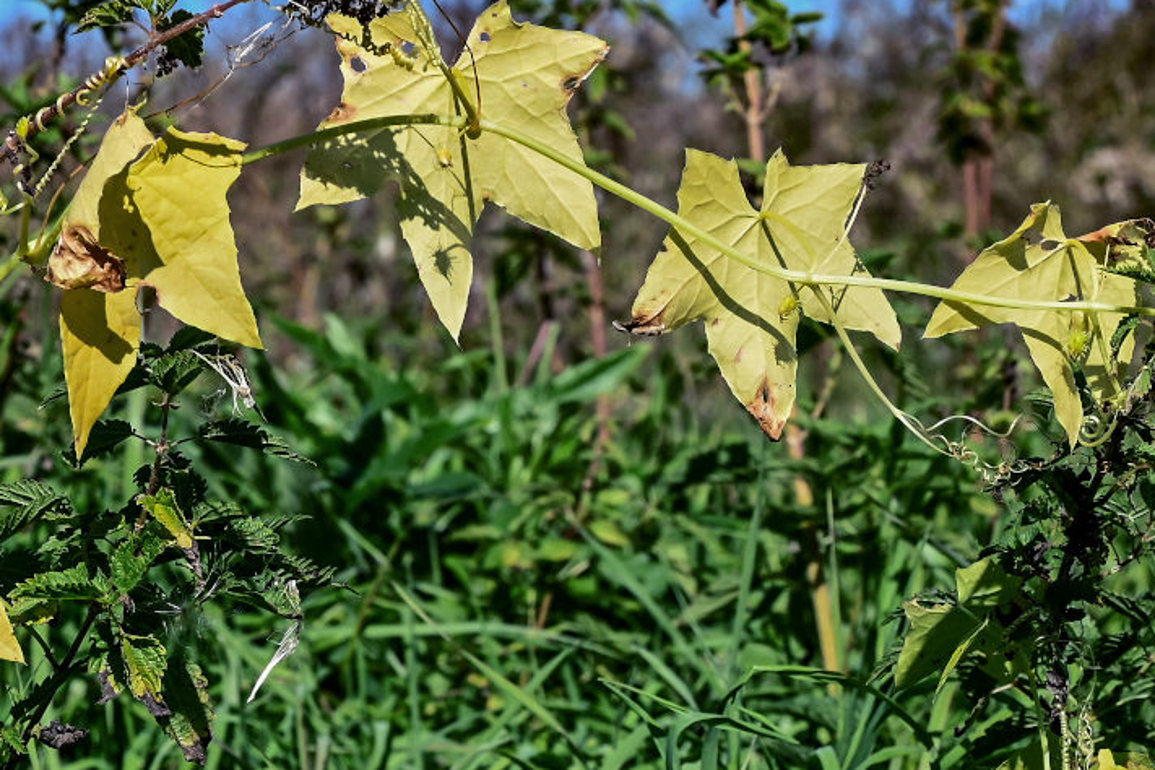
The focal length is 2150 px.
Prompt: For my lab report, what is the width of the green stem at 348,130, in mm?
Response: 3 mm

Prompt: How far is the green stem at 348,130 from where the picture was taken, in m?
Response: 0.577 m

